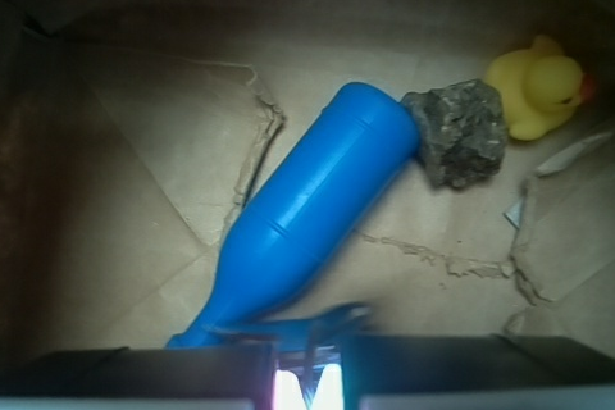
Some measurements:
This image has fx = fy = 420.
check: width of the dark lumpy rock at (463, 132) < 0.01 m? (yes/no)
No.
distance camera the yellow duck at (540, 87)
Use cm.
About 13.1 cm.
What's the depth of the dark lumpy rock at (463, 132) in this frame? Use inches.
Around 5.2 in.
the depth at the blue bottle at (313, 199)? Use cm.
Roughly 13.1 cm from the viewpoint.
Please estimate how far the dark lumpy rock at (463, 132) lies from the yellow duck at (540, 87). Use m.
They're about 0.030 m apart.
